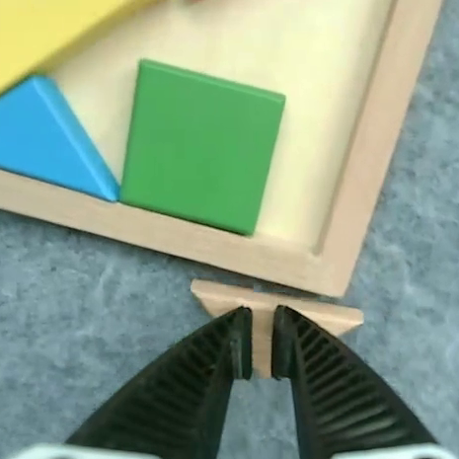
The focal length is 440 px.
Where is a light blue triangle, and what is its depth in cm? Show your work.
Pixel: (36, 133)
Opposite edges: (31, 176), (57, 87)
Size in pixels = √((57 - 31)² + (176 - 87)²) = 93 px
Real size ≈ 2.3 cm
Depth = focal length · real size / size in pixels = 440 · 2.3 / 93 = 10.9 cm
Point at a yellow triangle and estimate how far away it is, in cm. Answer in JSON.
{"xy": [23, 34], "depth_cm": 10.1}
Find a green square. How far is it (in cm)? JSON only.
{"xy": [202, 147], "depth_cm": 10.7}
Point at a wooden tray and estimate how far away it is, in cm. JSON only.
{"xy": [380, 163], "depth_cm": 10.7}
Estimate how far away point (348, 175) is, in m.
0.109
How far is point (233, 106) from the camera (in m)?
0.104
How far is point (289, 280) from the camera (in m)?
0.117
